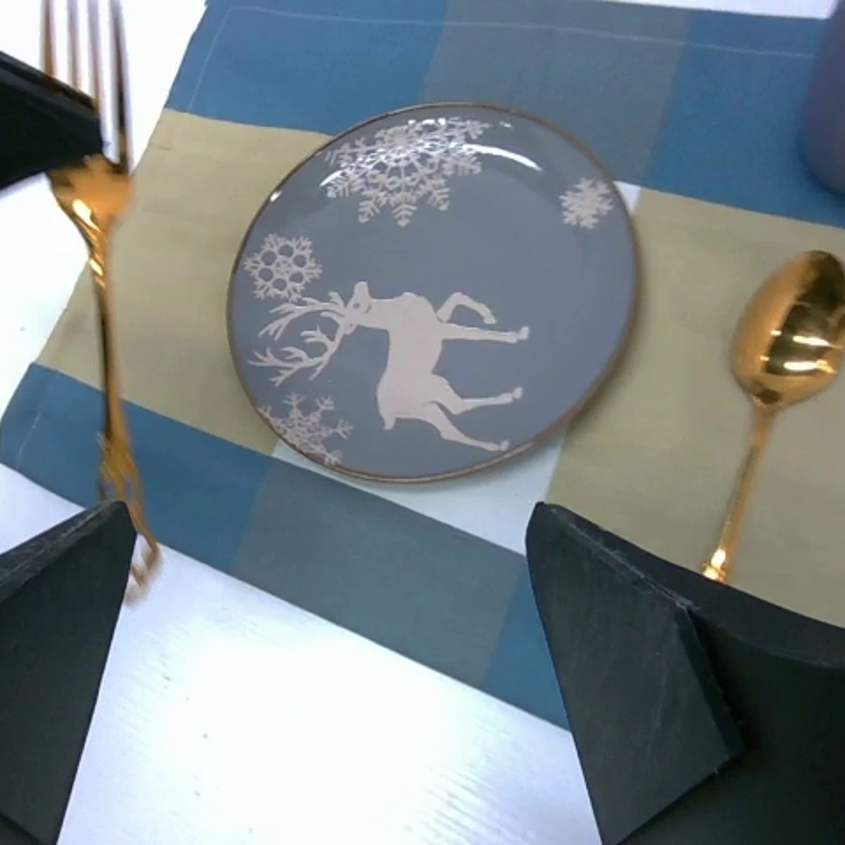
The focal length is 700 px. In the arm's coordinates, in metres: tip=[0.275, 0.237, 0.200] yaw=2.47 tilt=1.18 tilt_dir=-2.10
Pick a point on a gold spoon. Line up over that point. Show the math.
Gold spoon: at (789, 344)
Spot straight below the gripper: (459, 579)
Gap right in the image: about 0.147 m
Gap up in the image: about 0.094 m
Image right, in the arm's axes = (cos(yaw), sin(yaw)) = (cos(2.47), sin(2.47)) = (-0.783, 0.622)
Image up, in the arm's axes = (-sin(yaw), cos(yaw)) = (-0.622, -0.783)
Move = gap right * image right + gap up * image up = 0.147 * (-0.783, 0.622) + 0.094 * (-0.622, -0.783) = (-0.174, 0.018) m
Goal = tip + move = (0.275, 0.237) + (-0.174, 0.018) = (0.101, 0.255) m
Distance to move = sqrt((-0.174)^2 + 0.018^2) = 0.175 m
Lined up before moving (within 0.02 m)? 0.175 >= 0.02, so no
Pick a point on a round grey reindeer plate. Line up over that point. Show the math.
Round grey reindeer plate: at (472, 212)
Spot straight below the gripper: (459, 579)
Gap right in the image: about 0.018 m
Gap up in the image: about 0.192 m
Image right, in the arm's axes = (cos(yaw), sin(yaw)) = (cos(2.47), sin(2.47)) = (-0.783, 0.622)
Image up, in the arm's axes = (-sin(yaw), cos(yaw)) = (-0.622, -0.783)
Move = gap right * image right + gap up * image up = 0.018 * (-0.783, 0.622) + 0.192 * (-0.622, -0.783) = (-0.134, -0.139) m
Goal = tip + move = (0.275, 0.237) + (-0.134, -0.139) = (0.141, 0.098) m
Distance to move = sqrt((-0.134)^2 + (-0.139)^2) = 0.193 m
Lined up before moving (within 0.02 m)? 0.193 >= 0.02, so no
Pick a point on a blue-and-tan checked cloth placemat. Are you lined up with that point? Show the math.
Blue-and-tan checked cloth placemat: at (331, 53)
Spot straight below the gripper: (459, 579)
Gap right in the image: about -0.062 m
Gap up in the image: about 0.327 m
Image right, in the arm's axes = (cos(yaw), sin(yaw)) = (cos(2.47), sin(2.47)) = (-0.783, 0.622)
Image up, in the arm's axes = (-sin(yaw), cos(yaw)) = (-0.622, -0.783)
Move = gap right * image right + gap up * image up = -0.062 * (-0.783, 0.622) + 0.327 * (-0.622, -0.783) = (-0.155, -0.295) m
Goal = tip + move = (0.275, 0.237) + (-0.155, -0.295) = (0.120, -0.058) m
Distance to move = sqrt((-0.155)^2 + (-0.295)^2) = 0.333 m
Lined up (within 0.02 m)? 0.333 >= 0.02, so no
